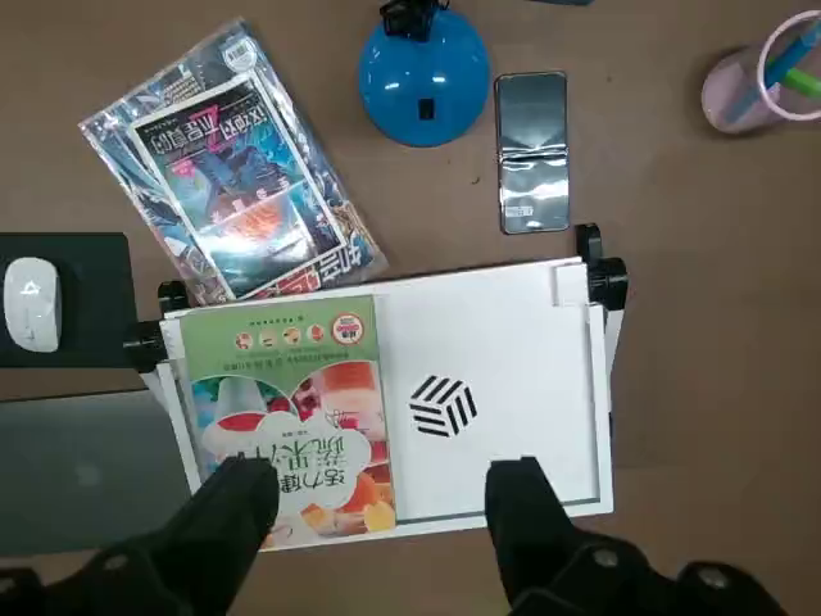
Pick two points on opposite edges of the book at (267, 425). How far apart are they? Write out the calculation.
Actual size ~ 18.7 cm
Edge pixels: (194, 433), (384, 413)
Size in pixels = sqrt((384 - 194)**2 + (433 - 413)**2) = 191 px
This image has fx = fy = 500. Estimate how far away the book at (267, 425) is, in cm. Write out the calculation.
Depth = focal length * actual size / size in pixels = 500 * 18.7 / 191 = 49.0 cm
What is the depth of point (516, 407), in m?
0.484
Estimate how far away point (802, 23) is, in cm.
43.5
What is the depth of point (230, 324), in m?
0.452
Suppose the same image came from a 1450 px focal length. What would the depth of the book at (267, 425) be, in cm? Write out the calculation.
Depth = focal length * actual size / size in pixels = 1450 * 18.7 / 191 = 142.0 cm
